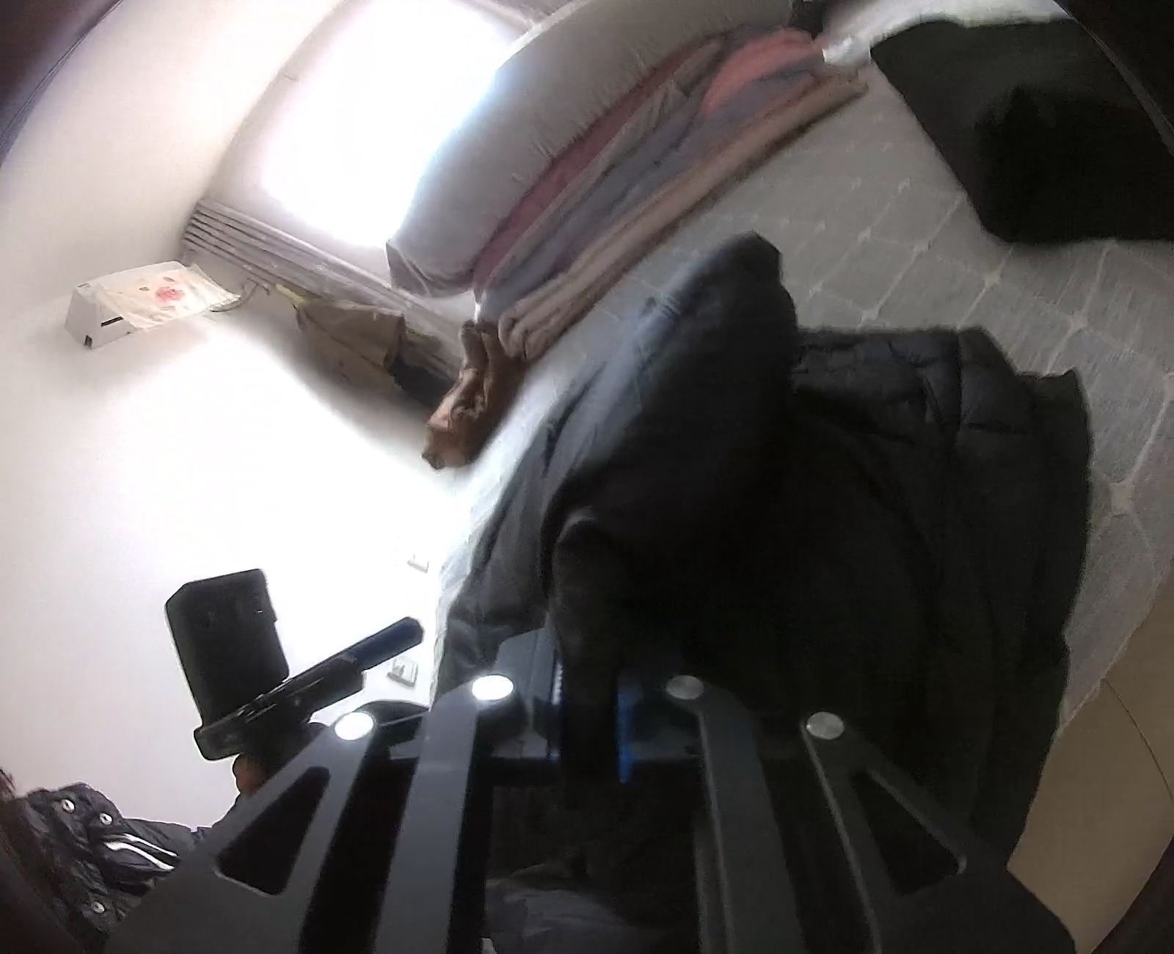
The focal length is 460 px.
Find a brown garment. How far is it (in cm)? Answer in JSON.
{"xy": [483, 392], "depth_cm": 95.2}
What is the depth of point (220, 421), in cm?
132.5
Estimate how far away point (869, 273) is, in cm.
27.8
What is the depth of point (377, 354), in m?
1.924
